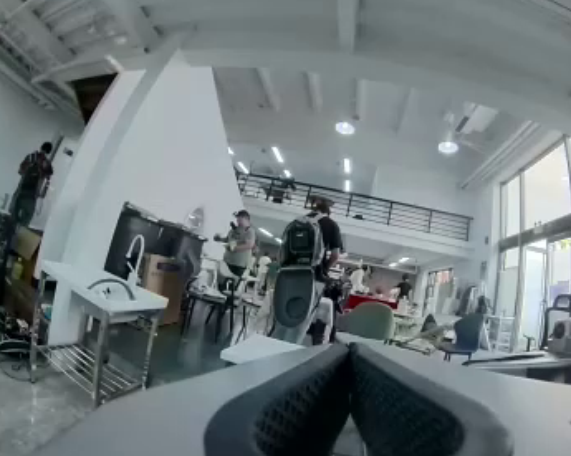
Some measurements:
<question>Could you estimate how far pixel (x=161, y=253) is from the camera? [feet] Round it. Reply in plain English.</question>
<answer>Somewhere near 10 ft.</answer>
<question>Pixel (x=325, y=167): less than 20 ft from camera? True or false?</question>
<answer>False.</answer>
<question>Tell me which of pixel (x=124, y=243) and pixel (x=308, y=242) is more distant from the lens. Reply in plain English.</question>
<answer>Probably pixel (x=124, y=243).</answer>
